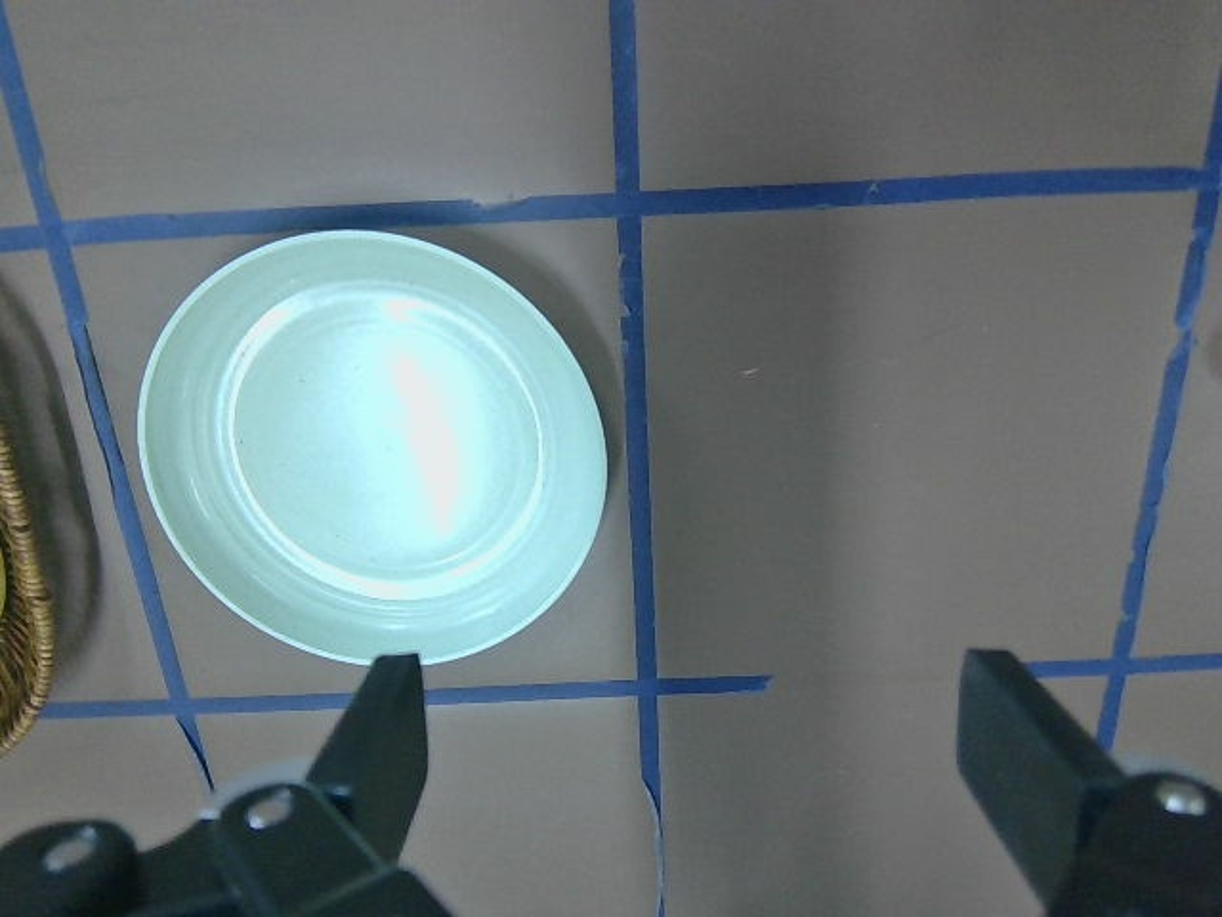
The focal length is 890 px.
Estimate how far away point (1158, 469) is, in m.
0.408
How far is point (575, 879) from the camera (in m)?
0.499
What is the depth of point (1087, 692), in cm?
45.4
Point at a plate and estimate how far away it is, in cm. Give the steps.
Position in the image: (371, 430)
Opposite edges: (140, 447), (604, 447)
Apparent size = 604 − 140 = 464 px
True size ≈ 19.6 cm
Distance = focal length × true size ÷ apparent size = 890 × 19.6 ÷ 464 = 37.6 cm
